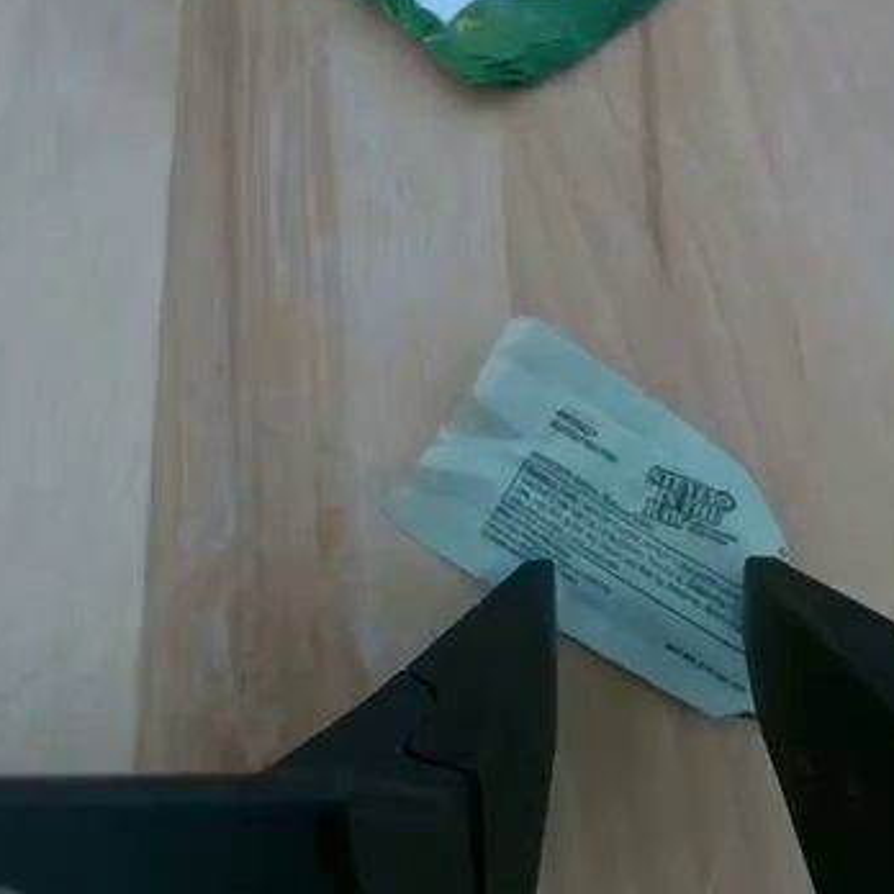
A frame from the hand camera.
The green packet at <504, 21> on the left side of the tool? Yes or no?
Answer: yes
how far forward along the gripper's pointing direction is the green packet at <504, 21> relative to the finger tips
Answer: 4.6 centimeters
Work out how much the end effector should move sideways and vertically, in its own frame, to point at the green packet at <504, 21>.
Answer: left 2.0 centimeters, up 7.2 centimeters
